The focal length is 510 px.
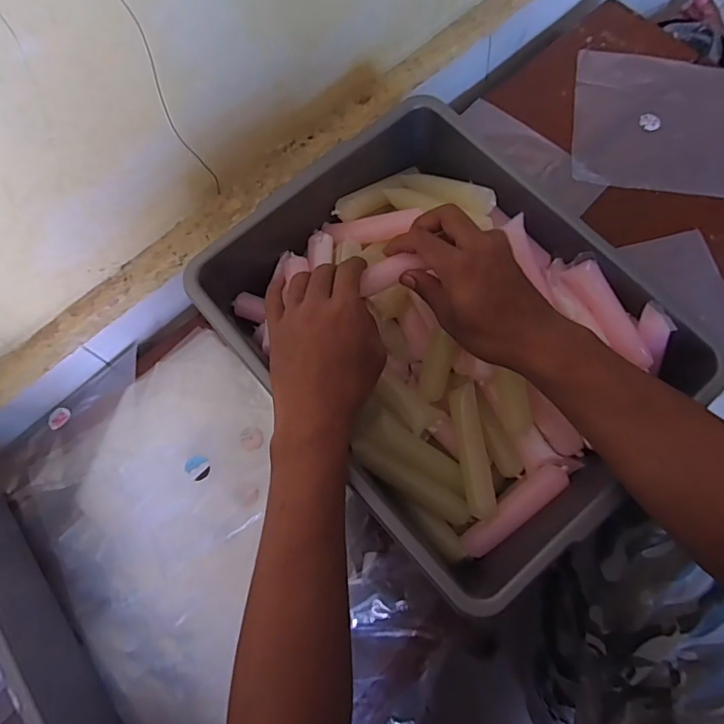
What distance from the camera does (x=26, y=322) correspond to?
1.658ft

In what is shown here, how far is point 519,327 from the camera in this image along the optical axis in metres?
0.377

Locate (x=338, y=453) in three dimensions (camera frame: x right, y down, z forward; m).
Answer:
(-0.018, 0.067, 0.376)

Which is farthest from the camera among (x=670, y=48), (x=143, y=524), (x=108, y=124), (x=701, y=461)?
(x=670, y=48)

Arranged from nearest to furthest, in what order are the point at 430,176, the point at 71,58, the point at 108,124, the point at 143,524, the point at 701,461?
1. the point at 701,461
2. the point at 71,58
3. the point at 108,124
4. the point at 143,524
5. the point at 430,176

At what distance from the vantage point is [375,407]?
469 millimetres

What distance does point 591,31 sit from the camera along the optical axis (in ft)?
2.229

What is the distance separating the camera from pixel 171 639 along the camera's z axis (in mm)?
466

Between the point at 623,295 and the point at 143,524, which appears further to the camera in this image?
the point at 143,524

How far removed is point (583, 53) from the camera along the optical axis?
0.665 m

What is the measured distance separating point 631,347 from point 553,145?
1.021ft

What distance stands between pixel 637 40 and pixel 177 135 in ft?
2.037

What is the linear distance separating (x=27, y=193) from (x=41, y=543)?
33.0 centimetres

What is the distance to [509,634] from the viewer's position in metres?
0.699

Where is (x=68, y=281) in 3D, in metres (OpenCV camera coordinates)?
(-0.295, -0.081, 0.510)

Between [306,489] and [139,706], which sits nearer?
[306,489]

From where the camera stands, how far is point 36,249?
46.2cm

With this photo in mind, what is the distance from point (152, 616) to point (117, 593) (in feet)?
0.132

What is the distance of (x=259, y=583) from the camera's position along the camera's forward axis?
0.346 meters

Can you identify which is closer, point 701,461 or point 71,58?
point 701,461

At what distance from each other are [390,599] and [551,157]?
53.1 cm

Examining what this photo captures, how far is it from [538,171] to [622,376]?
1.140 ft

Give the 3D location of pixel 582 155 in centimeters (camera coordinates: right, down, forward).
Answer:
(26.9, -25.2, 61.8)
